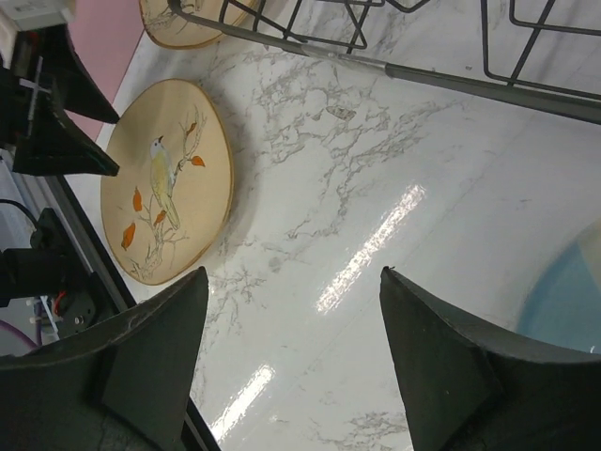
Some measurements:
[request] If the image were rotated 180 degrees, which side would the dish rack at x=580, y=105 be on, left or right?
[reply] left
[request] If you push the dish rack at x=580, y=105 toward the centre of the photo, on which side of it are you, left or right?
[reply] right
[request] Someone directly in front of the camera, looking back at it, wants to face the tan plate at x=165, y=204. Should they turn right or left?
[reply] right
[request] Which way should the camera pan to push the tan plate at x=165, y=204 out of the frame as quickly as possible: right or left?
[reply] right
